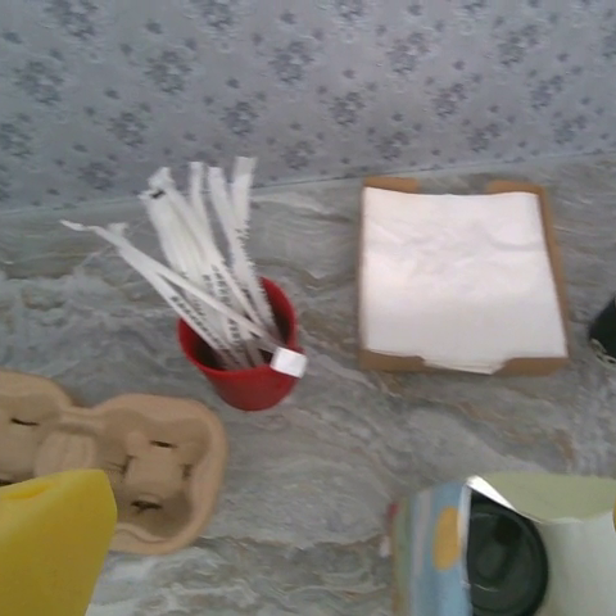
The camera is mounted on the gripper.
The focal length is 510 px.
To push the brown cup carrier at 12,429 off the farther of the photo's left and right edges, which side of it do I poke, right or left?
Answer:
left
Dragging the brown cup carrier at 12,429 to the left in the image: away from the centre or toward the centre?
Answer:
away from the centre
